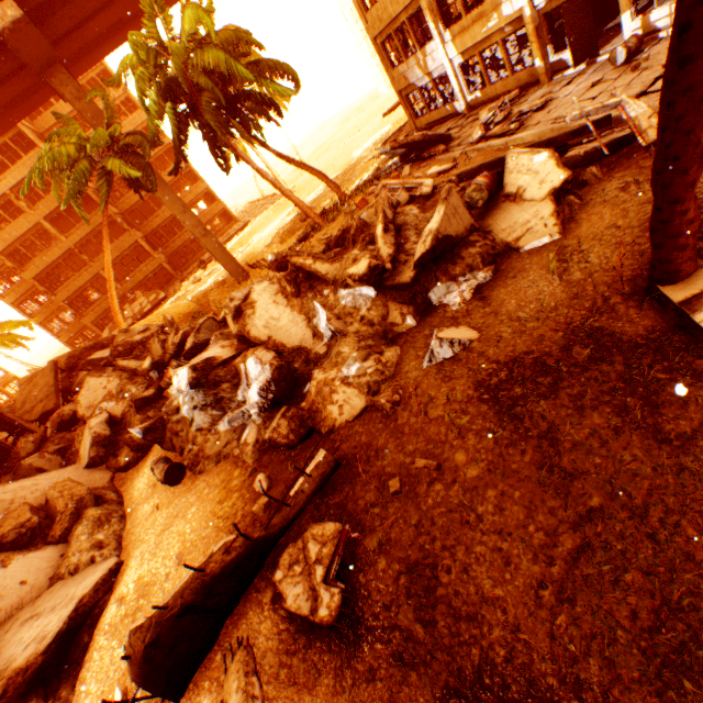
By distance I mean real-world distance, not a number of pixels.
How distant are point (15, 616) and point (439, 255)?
11.3 meters

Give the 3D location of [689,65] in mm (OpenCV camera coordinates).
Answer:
(3119, -2643, 3246)

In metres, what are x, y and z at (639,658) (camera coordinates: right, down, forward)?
(2.42, 2.58, 2.95)

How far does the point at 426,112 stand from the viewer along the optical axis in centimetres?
2167

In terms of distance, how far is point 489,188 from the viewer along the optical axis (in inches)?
309

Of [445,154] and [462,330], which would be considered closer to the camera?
[462,330]

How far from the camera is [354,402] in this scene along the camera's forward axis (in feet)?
22.9

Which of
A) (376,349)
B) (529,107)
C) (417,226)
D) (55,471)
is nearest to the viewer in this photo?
(376,349)

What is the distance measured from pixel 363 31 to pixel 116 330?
70517 millimetres

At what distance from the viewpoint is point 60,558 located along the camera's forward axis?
7965mm

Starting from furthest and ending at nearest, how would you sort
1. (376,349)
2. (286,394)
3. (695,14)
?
(286,394), (376,349), (695,14)

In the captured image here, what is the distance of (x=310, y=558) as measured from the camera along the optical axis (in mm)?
4688

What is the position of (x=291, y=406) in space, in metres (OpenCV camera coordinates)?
(-1.25, 1.16, 7.33)

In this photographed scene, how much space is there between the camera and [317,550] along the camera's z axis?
187 inches

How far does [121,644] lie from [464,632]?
17.7 feet

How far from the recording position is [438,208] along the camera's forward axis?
7.38m

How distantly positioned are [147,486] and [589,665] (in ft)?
31.6

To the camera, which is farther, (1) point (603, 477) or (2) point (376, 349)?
(2) point (376, 349)

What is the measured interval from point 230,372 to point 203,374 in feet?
2.08

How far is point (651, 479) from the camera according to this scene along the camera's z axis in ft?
12.2

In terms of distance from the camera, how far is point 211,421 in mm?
8562

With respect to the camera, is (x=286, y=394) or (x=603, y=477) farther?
(x=286, y=394)

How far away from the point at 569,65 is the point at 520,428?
16.9 meters
